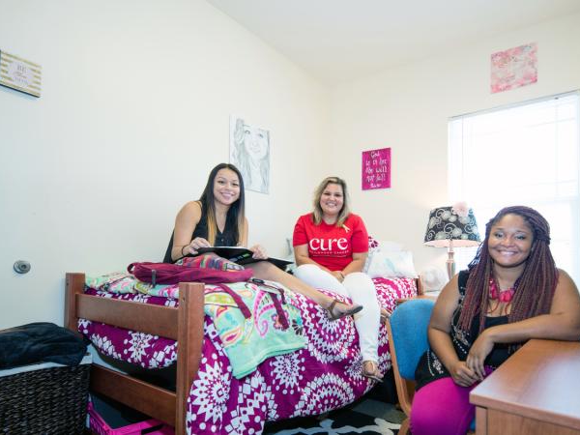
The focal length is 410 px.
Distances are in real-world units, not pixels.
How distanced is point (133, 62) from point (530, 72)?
2.75m

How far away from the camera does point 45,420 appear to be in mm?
1612

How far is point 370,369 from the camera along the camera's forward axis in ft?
6.28

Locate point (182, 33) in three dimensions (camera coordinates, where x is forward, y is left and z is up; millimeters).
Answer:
(2687, 682, 1176)

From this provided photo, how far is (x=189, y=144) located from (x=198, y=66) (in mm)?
546

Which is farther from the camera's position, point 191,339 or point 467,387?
point 191,339

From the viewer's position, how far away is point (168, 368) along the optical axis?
1.51 metres

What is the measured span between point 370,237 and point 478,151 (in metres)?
1.11

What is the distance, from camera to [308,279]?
2.15 meters

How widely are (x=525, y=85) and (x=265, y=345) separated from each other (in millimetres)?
2799

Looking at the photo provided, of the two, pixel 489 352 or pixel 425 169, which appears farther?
pixel 425 169

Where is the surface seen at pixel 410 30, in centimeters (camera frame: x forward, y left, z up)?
(309, -93, 144)

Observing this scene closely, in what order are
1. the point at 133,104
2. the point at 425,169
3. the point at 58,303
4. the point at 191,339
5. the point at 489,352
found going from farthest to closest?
1. the point at 425,169
2. the point at 133,104
3. the point at 58,303
4. the point at 191,339
5. the point at 489,352

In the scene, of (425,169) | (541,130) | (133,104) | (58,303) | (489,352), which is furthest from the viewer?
(425,169)

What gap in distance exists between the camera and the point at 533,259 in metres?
1.23

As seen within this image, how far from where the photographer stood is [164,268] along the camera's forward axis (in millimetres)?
1703

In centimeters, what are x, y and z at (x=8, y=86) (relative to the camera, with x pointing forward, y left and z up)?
(189, 122, 57)

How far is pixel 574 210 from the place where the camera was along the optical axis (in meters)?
2.77

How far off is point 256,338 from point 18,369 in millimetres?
863

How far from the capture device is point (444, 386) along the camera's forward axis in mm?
1106

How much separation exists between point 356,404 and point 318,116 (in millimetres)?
2687

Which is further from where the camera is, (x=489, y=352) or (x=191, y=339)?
(x=191, y=339)

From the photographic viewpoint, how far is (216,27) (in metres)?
2.92
